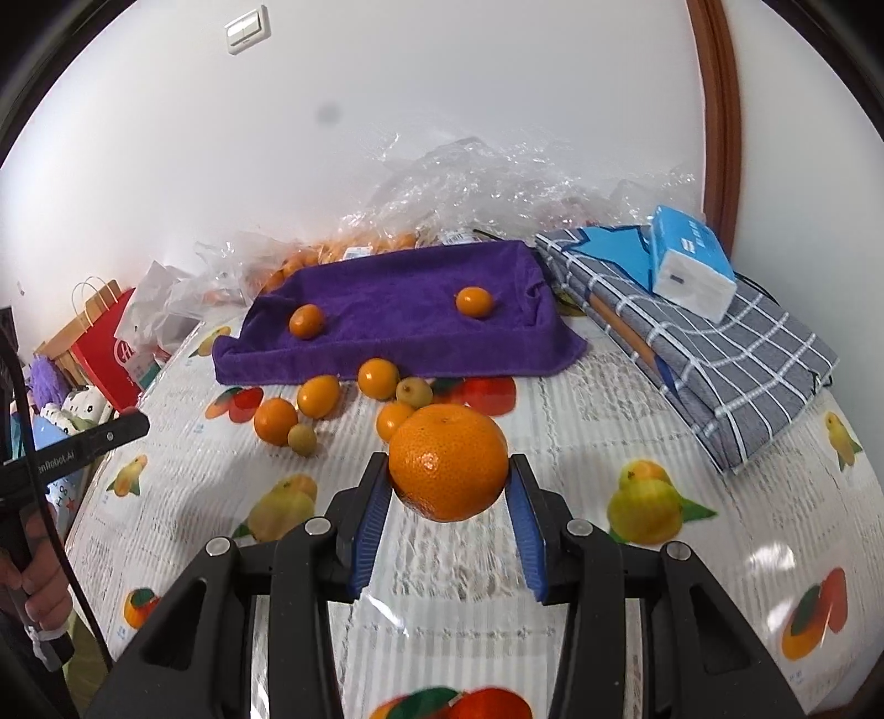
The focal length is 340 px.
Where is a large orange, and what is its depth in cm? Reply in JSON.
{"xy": [449, 463], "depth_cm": 10.1}
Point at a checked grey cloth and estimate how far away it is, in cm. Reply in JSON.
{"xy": [741, 378], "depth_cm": 20.1}
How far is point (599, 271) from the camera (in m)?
0.30
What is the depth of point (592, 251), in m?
0.34
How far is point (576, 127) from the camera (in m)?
0.41
